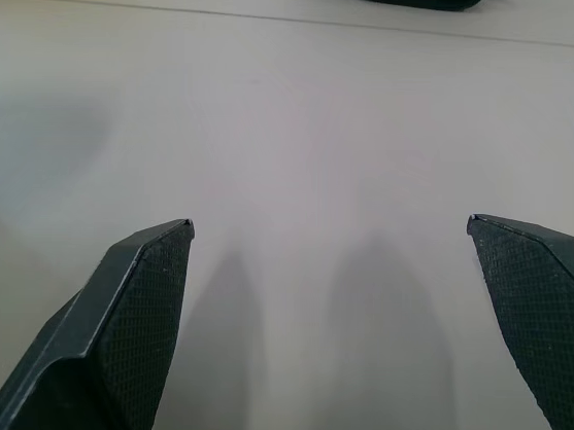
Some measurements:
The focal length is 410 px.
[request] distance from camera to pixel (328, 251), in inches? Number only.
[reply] 5.0
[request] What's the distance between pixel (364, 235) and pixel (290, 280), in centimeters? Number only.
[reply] 2.9
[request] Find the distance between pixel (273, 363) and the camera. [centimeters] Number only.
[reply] 10.4
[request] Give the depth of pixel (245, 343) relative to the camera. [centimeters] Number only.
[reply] 10.7
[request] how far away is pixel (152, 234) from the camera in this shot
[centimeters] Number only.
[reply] 8.5
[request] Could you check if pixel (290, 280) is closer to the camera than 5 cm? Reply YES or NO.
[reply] NO
